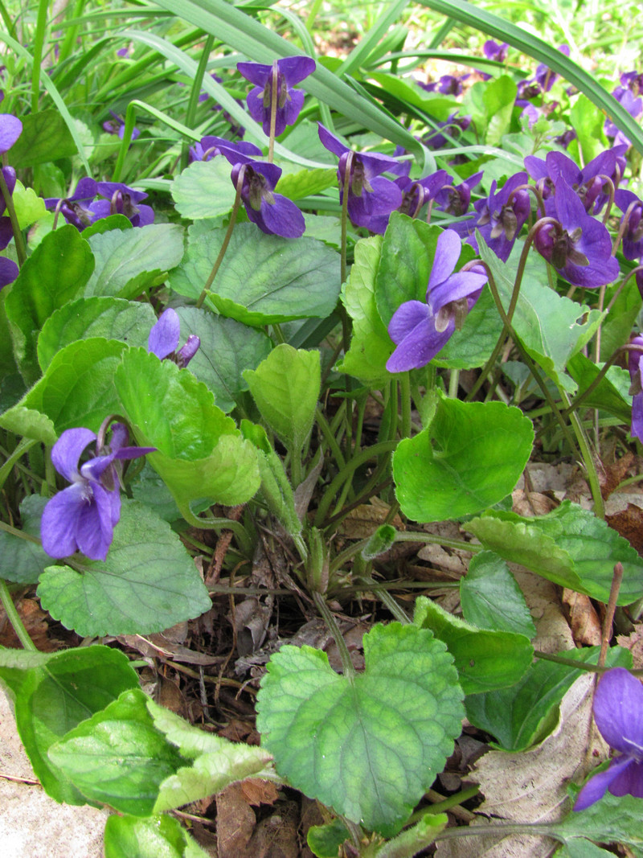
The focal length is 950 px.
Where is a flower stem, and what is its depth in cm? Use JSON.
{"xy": [226, 240], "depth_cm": 19.2}
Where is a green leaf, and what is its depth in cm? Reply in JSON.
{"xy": [363, 724], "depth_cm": 14.6}
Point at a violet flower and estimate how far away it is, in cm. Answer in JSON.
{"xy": [438, 308], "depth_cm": 15.9}
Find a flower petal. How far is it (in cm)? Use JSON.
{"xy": [71, 451], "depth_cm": 13.4}
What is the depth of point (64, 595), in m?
0.152
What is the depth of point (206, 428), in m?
0.153
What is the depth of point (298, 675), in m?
0.152
